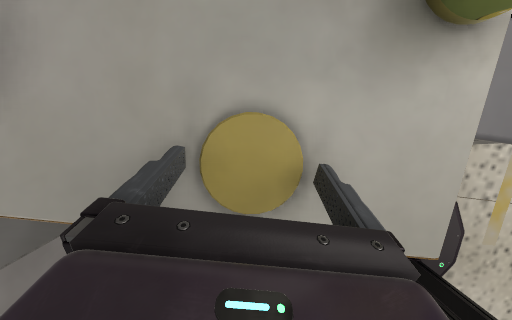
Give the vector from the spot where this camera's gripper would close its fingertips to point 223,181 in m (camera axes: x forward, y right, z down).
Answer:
(0.009, -0.026, 0.015)

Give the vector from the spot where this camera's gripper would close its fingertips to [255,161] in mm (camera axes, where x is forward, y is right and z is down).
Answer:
(7, 3, -3)

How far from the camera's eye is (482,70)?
6.97 inches

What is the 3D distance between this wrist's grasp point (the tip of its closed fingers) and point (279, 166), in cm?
2.6

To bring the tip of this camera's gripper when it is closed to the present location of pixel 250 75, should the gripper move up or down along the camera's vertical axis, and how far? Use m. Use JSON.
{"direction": "up", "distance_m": 0.079}

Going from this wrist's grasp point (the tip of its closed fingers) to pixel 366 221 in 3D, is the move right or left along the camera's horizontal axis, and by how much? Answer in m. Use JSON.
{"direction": "right", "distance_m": 0.062}

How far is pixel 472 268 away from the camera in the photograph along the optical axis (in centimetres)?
108.6

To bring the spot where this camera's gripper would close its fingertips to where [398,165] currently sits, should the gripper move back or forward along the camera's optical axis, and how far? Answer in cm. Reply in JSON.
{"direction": "forward", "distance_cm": 2.4}

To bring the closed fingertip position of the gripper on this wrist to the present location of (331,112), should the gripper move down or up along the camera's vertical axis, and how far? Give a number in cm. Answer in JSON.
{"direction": "up", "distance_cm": 4.8}

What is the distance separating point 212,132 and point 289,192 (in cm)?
8.7

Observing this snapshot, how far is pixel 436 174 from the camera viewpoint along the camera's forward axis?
0.626 ft

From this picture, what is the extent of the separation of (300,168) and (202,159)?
0.288 feet

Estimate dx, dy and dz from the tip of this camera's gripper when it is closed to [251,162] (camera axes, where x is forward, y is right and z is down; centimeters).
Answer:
(0.7, -0.1, -0.2)

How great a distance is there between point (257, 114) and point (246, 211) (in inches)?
3.47

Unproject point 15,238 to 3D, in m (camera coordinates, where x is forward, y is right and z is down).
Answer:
(0.495, -0.618, 0.202)

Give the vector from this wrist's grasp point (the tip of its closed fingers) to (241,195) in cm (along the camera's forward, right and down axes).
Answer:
(1.2, -1.0, 2.8)

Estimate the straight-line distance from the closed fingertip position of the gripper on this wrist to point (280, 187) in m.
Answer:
0.035

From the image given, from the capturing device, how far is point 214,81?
0.169 m

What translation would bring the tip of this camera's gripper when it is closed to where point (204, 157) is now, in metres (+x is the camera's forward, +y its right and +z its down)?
(0.005, -0.042, -0.007)

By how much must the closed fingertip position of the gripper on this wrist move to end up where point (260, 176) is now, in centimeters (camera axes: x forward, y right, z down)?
(1.0, 0.7, 1.0)
